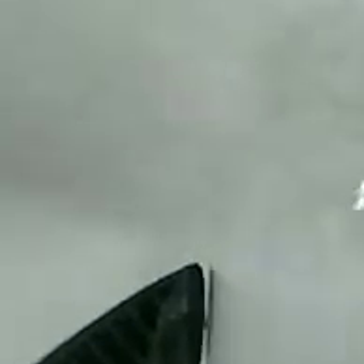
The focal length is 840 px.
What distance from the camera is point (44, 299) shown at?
16.8cm

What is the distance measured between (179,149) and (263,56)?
2.3cm

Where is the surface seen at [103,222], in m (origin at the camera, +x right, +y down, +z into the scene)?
(-0.014, 0.008, 0.160)

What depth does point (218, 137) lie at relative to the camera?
150 millimetres

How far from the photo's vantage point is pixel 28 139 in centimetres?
15.5

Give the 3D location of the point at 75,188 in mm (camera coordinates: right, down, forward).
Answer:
(-19, 1, 158)

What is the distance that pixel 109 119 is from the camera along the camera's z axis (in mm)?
151

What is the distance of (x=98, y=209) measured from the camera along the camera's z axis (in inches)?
6.25

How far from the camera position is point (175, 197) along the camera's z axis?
0.509 ft

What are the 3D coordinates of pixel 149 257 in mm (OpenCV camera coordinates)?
(-6, 14, 161)

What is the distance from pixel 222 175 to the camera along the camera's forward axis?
5.98 inches

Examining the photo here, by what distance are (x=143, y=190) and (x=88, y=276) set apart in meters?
0.022

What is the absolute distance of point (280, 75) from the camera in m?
0.143

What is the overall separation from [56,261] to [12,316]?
1.6cm

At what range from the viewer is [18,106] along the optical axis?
0.500 feet
